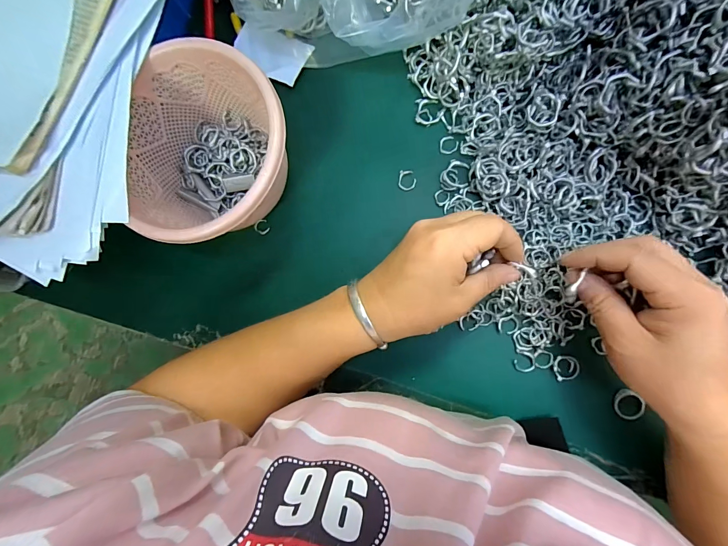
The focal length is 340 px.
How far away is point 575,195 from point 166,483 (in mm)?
324

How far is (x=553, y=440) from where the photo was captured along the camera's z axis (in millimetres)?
271

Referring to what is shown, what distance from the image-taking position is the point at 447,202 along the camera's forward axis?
30.5 cm

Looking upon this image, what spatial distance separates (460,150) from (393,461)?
0.26 meters

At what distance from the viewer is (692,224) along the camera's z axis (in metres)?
0.26

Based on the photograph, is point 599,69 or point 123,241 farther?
point 123,241

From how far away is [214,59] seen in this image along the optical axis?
256 millimetres

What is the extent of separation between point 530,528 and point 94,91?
1.236 feet

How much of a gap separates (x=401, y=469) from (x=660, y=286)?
0.575 ft

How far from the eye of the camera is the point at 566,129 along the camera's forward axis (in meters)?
0.28

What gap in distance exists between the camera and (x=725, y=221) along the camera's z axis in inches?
10.23

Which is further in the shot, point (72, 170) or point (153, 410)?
point (72, 170)

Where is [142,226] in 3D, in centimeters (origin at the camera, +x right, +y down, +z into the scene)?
(-16.1, -3.4, 24.8)

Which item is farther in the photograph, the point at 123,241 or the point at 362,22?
the point at 123,241

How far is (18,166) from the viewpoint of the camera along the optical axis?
0.766 feet

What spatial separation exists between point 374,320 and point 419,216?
13.2 centimetres

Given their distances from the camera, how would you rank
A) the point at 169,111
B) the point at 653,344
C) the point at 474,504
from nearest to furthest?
the point at 474,504, the point at 653,344, the point at 169,111

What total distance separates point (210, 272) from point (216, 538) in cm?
25.4

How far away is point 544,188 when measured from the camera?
0.928 ft

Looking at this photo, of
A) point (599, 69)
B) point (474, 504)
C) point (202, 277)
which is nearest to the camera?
point (474, 504)

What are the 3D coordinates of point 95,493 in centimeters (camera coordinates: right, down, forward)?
(-9.3, 7.6, 11.8)

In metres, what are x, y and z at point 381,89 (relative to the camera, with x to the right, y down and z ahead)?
(0.017, -0.172, 0.317)

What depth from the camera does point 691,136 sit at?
9.03 inches
